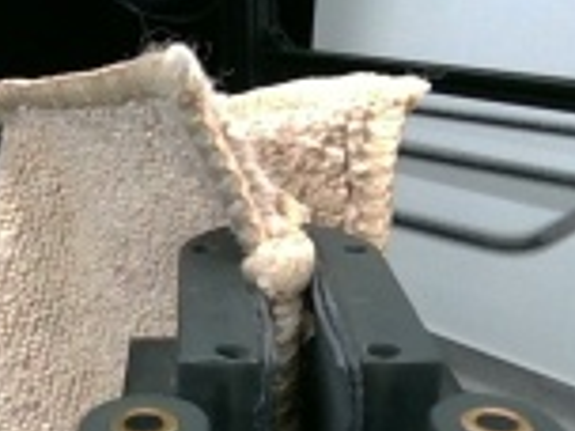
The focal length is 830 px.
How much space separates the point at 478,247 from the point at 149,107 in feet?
5.033

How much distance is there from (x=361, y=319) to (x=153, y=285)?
0.064 metres

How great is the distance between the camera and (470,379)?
174.5 cm

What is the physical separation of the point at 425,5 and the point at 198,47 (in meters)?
0.428

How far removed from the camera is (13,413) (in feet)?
0.510

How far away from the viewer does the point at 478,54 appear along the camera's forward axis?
5.016ft

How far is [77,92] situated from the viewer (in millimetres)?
150

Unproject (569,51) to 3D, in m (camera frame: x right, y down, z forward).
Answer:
(0.460, -0.271, 1.421)

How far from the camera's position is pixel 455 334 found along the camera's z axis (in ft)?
5.721

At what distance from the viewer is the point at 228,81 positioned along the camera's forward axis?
1513 millimetres

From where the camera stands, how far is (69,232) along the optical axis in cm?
15.3

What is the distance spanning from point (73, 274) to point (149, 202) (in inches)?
1.14

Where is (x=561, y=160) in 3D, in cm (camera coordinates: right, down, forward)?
(47.1, -9.4, 148.8)

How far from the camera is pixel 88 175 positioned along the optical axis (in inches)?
5.94

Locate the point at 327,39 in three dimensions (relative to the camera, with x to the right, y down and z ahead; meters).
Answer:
(0.078, -0.366, 1.747)

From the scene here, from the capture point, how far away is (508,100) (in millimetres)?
1187
